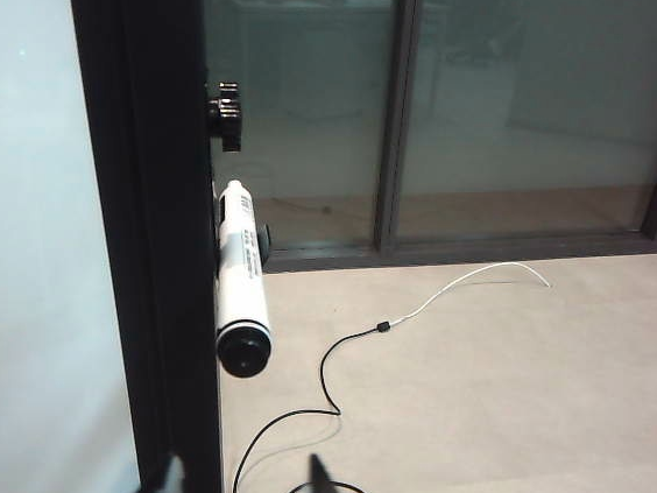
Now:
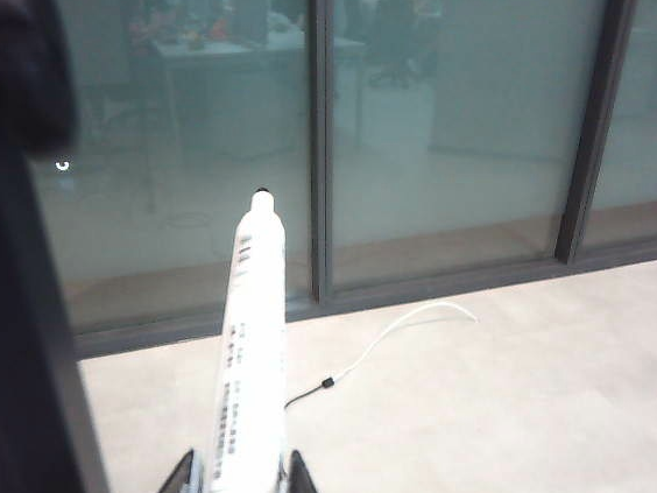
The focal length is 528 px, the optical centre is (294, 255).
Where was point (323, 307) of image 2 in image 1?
[383, 257]
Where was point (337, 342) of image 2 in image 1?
[396, 291]
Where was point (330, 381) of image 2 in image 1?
[386, 325]
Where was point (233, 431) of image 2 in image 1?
moved
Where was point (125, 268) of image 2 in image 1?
hidden
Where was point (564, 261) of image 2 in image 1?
[651, 237]
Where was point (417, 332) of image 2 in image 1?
[482, 291]
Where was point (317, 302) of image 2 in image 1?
[377, 252]
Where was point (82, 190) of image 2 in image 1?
hidden
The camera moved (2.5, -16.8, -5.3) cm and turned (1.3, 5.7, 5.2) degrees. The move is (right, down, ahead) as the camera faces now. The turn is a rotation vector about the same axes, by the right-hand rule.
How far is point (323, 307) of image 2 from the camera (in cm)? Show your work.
In image 1: (383, 257)
Lens distortion: small
With the camera's turn undone = (383, 257) rotated by (-1.3, -5.7, -5.2) degrees = (330, 263)
Shift in y = 263 − 307 = -44 px
Pixels from centre = 263 − 255 = 8 px
Depth = (focal length × move down − pixels from centre × move ahead) / shift = (528 × (-16.8) − 8 × (-5.3)) / (-44) = (-8870.4 − (-42.4)) / (-44) = -8828 / (-44) = 200.6 cm
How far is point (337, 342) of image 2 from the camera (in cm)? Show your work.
In image 1: (396, 291)
Lens distortion: small
With the camera's turn undone = (396, 291) rotated by (-1.3, -5.7, -5.2) degrees = (346, 296)
Shift in y = 296 − 342 = -46 px
Pixels from centre = 296 − 255 = 41 px
Depth = (focal length × move down − pixels from centre × move ahead) / shift = (528 × (-16.8) − 41 × (-5.3)) / (-46) = (-8870.4 − (-217.3)) / (-46) = -8653.1 / (-46) = 188.1 cm
